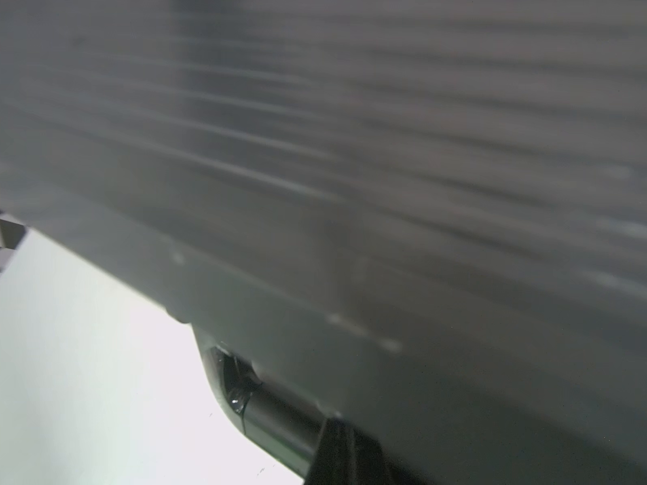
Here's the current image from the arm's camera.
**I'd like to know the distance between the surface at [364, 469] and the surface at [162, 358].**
roughly 146 mm

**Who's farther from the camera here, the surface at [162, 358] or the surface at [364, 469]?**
the surface at [162, 358]

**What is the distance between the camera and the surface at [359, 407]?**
roughly 79 mm

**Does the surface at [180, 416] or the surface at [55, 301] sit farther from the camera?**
the surface at [55, 301]

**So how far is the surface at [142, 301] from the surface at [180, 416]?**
roughly 74 mm

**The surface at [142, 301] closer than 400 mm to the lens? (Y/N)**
Y

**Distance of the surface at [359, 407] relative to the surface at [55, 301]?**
roughly 244 mm

